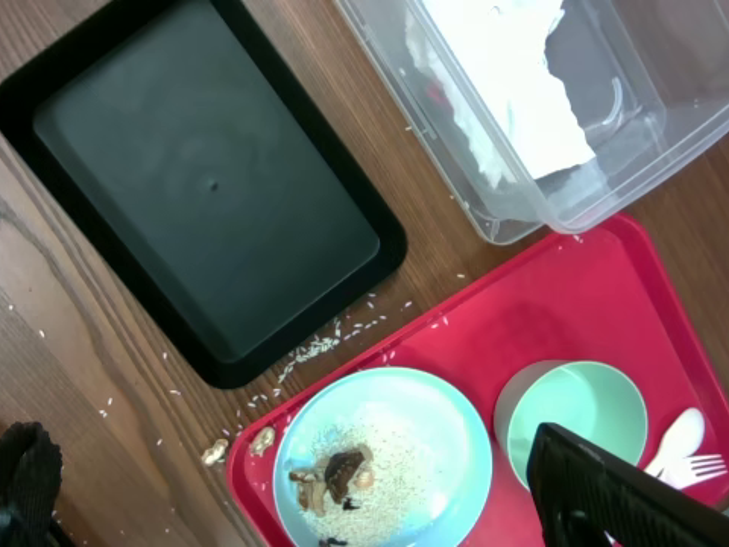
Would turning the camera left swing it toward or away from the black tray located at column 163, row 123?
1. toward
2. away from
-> 1
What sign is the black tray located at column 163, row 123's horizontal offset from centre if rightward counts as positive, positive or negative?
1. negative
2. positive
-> 1
